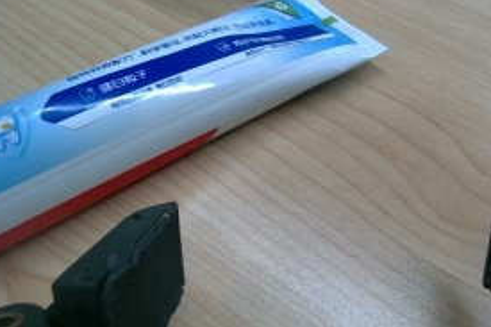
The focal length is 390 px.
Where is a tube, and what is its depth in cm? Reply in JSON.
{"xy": [116, 111], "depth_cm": 11.7}
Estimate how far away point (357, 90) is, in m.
0.16
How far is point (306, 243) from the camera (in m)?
0.12
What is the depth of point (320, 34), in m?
0.16
